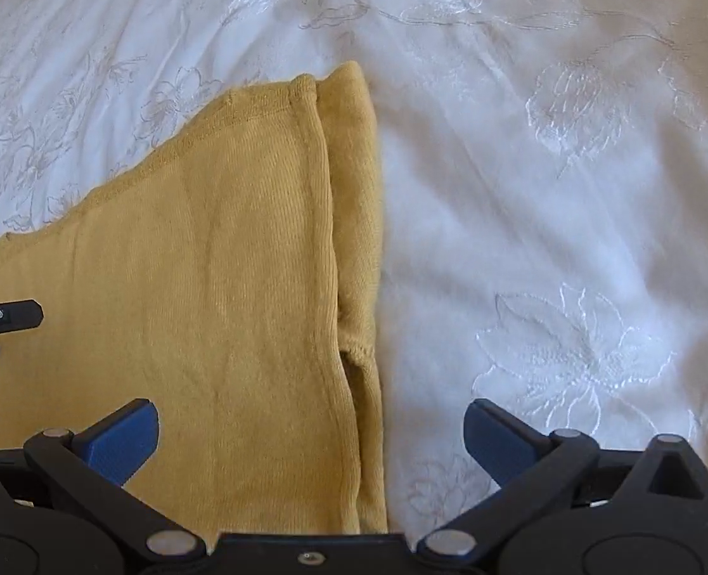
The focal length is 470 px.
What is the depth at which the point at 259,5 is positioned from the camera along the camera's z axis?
11.99 inches

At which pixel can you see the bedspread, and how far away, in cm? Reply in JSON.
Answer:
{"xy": [592, 197], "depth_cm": 17.8}

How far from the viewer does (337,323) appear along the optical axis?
191mm

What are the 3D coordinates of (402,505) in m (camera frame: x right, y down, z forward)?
(0.020, 0.082, 0.164)

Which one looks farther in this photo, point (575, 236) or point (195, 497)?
point (195, 497)

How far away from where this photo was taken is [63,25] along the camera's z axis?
1.644ft

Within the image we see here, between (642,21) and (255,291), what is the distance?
0.773 feet

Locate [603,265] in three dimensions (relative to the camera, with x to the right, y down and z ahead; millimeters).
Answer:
(100, -9, 171)

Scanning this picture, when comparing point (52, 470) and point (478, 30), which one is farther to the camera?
point (478, 30)

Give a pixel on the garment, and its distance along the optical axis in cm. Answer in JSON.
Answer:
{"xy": [213, 293], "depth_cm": 22.8}

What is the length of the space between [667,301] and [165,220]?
0.847 feet

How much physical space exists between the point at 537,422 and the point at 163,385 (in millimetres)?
181

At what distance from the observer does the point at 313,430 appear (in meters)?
0.192

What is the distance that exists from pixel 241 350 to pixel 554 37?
222mm

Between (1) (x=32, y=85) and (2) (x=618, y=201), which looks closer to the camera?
(2) (x=618, y=201)

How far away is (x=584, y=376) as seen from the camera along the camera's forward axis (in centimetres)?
16.0

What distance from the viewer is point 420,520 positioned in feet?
0.522

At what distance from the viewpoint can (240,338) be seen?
21.4 cm

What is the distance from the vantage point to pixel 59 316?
0.906 feet
